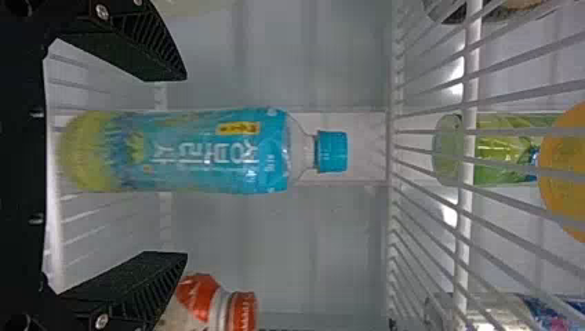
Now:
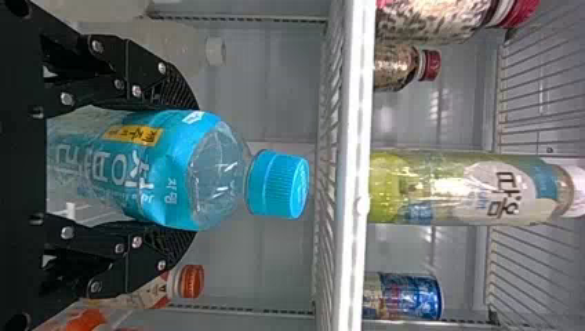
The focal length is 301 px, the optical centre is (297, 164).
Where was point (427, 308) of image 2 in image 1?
out of view
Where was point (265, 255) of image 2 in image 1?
[321, 260]
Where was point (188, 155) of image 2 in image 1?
moved
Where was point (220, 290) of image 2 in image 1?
[264, 304]
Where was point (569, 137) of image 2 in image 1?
out of view
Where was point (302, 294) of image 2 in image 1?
[369, 309]
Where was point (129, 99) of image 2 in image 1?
moved
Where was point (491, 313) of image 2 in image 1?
out of view
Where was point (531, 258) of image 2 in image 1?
out of view
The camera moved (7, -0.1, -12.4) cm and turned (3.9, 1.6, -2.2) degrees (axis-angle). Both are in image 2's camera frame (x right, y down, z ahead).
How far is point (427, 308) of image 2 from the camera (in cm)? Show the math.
Same point in image 1: out of view, so can't triangulate
Estimated depth ≈ 33.3 cm
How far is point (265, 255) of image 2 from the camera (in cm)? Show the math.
Same point in image 1: (321, 260)
Lens distortion: small
Without the rotation = (321, 260) rotated by (-3.9, -1.6, 2.2) degrees = (309, 284)
Disparity in x = 309 - 265 = 44 px
Pixels from centre = 309 - 297 = 12 px
Depth = (focal length · move right - pixels from centre · move ahead) / disparity = (301 · 7 - 12 · (-12.4)) / 44 = (2107 - (-148.8)) / 44 = 2255.8 / 44 = 51.3 cm
